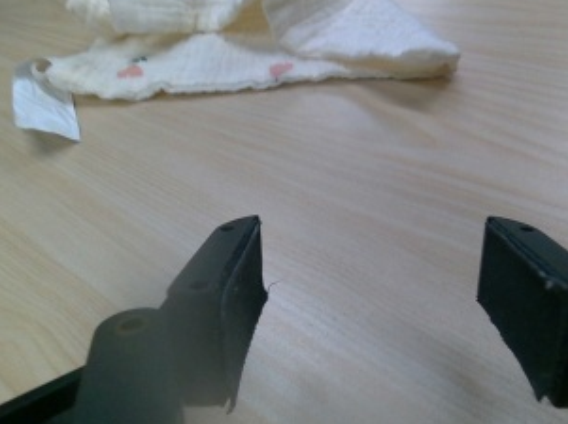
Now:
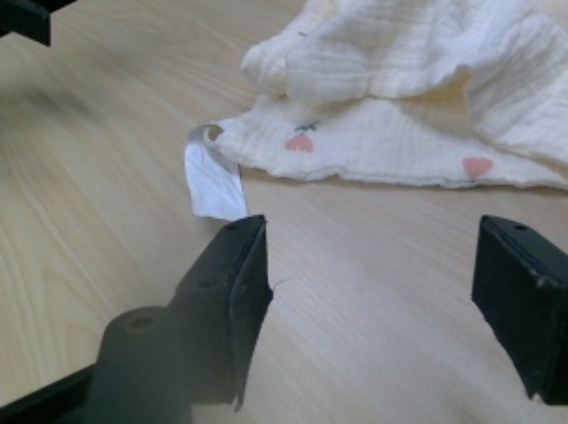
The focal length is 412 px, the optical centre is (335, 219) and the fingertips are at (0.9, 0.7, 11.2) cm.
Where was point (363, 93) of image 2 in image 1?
[190, 28]
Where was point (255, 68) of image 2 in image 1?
[82, 9]
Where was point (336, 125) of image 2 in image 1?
[166, 55]
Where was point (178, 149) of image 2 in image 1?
[7, 87]
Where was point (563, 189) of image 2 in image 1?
[346, 78]
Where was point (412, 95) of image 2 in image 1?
[229, 22]
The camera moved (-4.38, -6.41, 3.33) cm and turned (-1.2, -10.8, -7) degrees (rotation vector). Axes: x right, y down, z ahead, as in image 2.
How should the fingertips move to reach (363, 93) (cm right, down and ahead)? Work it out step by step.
Same point in image 1: (190, 28)
Lens distortion: small
Without the rotation = (190, 28) rotated by (1.2, 10.8, 7) degrees = (295, 14)
Parallax in y = 14 - 93 = -79 px
Pixels from centre = 14 - 219 = -205 px
Depth = (focal length · move down - pixels from centre · move ahead) / parallax = (412 · (-6.41) - (-205) · 3.33) / (-79) = (-2640.92 - (-682.65)) / (-79) = -1958.27 / (-79) = 24.8 cm
Right of the camera = (x - centre x) · depth / focal length = (363 - 335) · 24.8 / 412 = 1.7 cm
Down from the camera = (y - centre y) · depth / focal length = (93 - 219) · 24.8 / 412 = -7.6 cm
From the fingertips = (right, down, depth) - fingertips = (1.7, -7.6, 24.8) - (0.9, 0.7, 11.2) = (0.8, -8.3, 13.6) cm
Between the fingers? no
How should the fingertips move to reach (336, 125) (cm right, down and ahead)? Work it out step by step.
Same point in image 1: (166, 55)
Lens distortion: small
Without the rotation = (166, 55) rotated by (1.2, 10.8, 7) degrees = (270, 40)
Parallax in y = 40 - 125 = -85 px
Pixels from centre = 40 - 219 = -179 px
Depth = (focal length · move down - pixels from centre · move ahead) / parallax = (412 · (-6.41) - (-179) · 3.33) / (-85) = (-2640.92 - (-596.07)) / (-85) = -2044.85 / (-85) = 24.1 cm
Right of the camera = (x - centre x) · depth / focal length = (336 - 335) · 24.1 / 412 = 0.1 cm
Down from the camera = (y - centre y) · depth / focal length = (125 - 219) · 24.1 / 412 = -5.5 cm
From the fingertips = (right, down, depth) - fingertips = (0.1, -5.5, 24.1) - (0.9, 0.7, 11.2) = (-0.8, -6.2, 12.9) cm
Between the fingers? no
